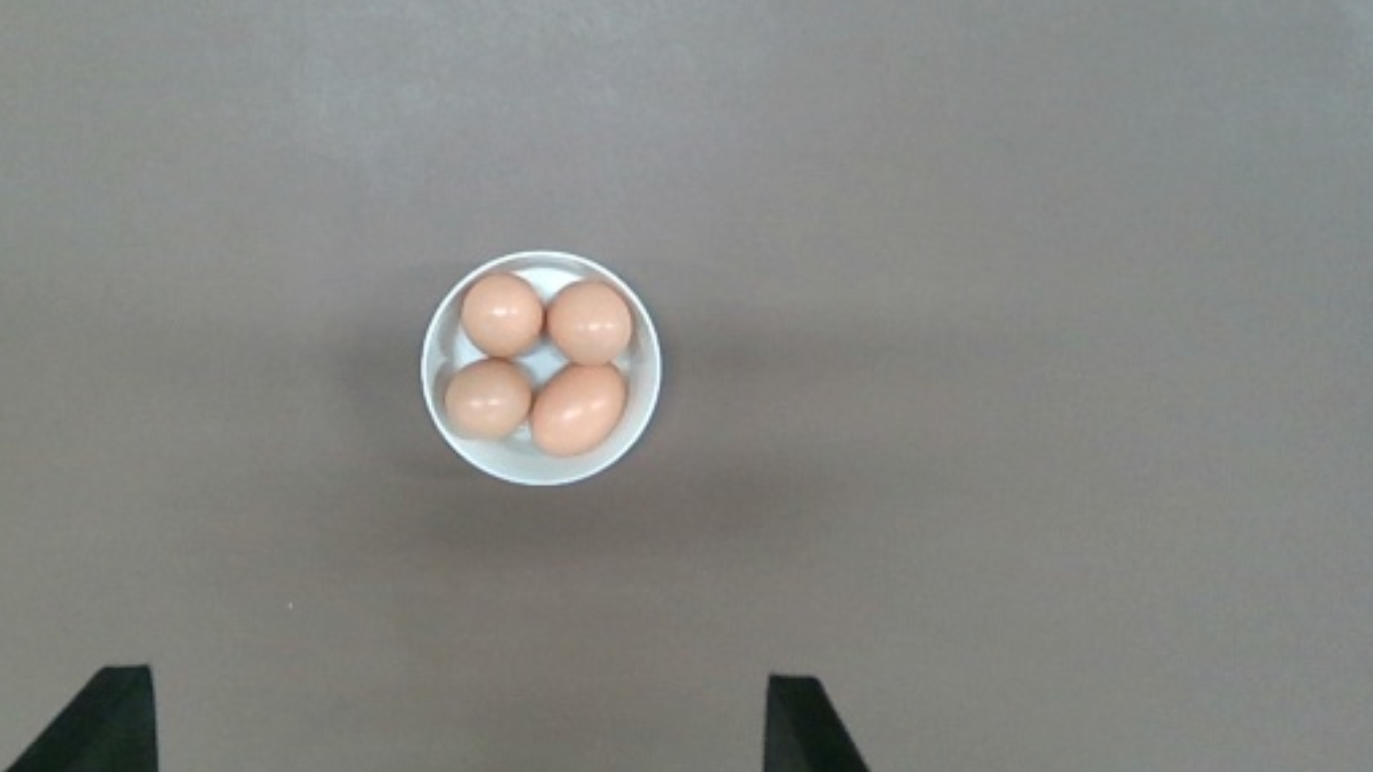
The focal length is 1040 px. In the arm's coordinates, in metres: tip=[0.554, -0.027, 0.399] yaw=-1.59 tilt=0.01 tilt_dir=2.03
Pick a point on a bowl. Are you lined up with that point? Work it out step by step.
Bowl: pixel (537, 368)
Spot straight below the gripper: (517, 352)
Error right in the image ≈ 0.009 m
Error up in the image ≈ -0.012 m
Image right, in the arm's axes = (cos(yaw), sin(yaw)) = (cos(-1.59), sin(-1.59)) = (-0.019, -1.000)
Image up, in the arm's axes = (-sin(yaw), cos(yaw)) = (1.000, -0.019)
Move = error right × image right + error up × image up = 0.009 × (-0.019, -1.000) + (-0.012) × (1.000, -0.019) = (-0.012, -0.009) m
Target = tip + move = (0.554, -0.027) + (-0.012, -0.009) = (0.542, -0.036) m
Distance to move = √((-0.012)² + (-0.009)²) = 0.015 m
Lined up (within 0.02 m)? 0.015 < 0.02, so yes
